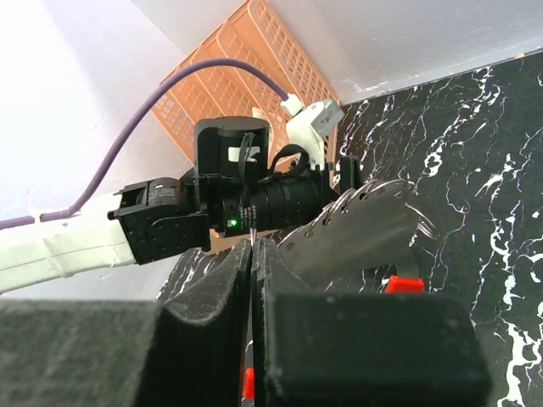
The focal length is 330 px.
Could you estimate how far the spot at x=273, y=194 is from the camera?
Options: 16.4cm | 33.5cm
33.5cm
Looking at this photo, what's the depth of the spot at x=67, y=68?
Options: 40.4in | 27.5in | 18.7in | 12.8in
27.5in
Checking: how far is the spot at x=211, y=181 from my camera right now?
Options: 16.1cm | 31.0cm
31.0cm
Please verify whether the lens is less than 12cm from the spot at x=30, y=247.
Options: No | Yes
No
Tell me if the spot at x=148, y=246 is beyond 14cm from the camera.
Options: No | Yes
Yes
